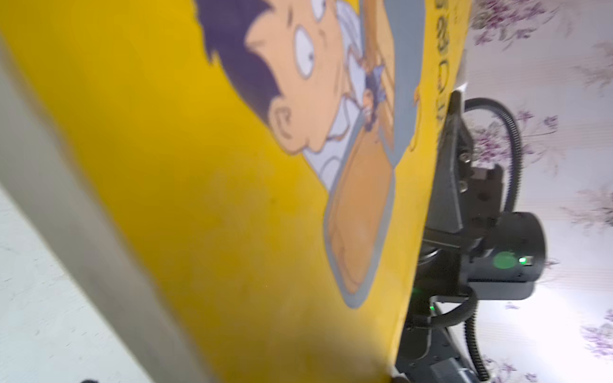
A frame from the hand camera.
The distance from the camera to point (35, 348) comes out to twenty-two centimetres.
The distance between the lens and point (433, 299) is thirty-two centimetres.
Of point (588, 136) and point (94, 352), the one nearer the lens is point (94, 352).
